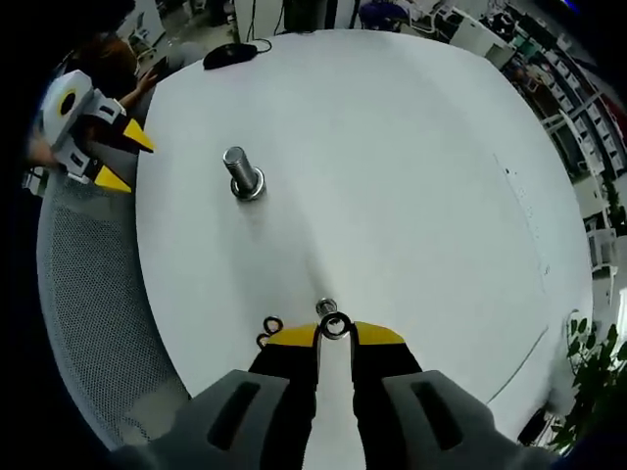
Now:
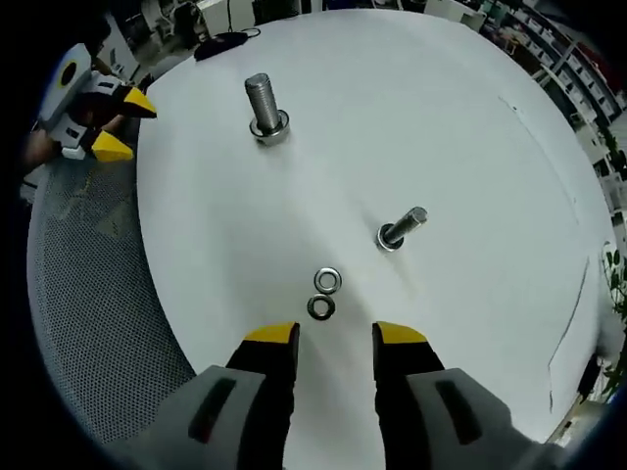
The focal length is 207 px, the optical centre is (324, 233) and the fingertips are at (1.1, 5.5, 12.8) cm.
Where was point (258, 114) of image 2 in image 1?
[236, 177]
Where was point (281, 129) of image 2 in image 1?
[256, 192]
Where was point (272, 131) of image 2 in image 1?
[249, 192]
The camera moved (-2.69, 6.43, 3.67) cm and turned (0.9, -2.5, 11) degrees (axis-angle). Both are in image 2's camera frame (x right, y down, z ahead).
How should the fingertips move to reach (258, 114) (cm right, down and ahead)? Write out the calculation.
Match in image 1: (236, 177)
Lens distortion: too large to triangulate
Depth by eye ≈ 14.2 cm
Right of the camera ≈ -5.4 cm
Down from the camera ≈ -9.8 cm
From the fingertips = (right, down, depth) − fingertips = (-5.4, -9.8, 14.2) − (1.1, 5.5, 12.8) = (-6.5, -15.3, 1.4) cm
Between the fingers? no
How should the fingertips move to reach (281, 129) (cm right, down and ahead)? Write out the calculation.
Match in image 1: (256, 192)
Lens distortion: too large to triangulate
Depth by eye ≈ 15.9 cm
Right of the camera ≈ -3.7 cm
Down from the camera ≈ -8.9 cm
From the fingertips = (right, down, depth) − fingertips = (-3.7, -8.9, 15.9) − (1.1, 5.5, 12.8) = (-4.8, -14.4, 3.1) cm
Between the fingers? no
